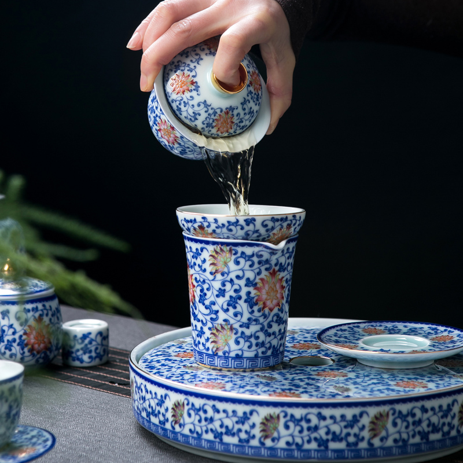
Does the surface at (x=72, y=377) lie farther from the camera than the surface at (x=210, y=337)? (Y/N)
Y.
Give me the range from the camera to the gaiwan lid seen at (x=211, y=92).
I'd say 25.2 in.
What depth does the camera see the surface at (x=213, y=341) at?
23.7 in.
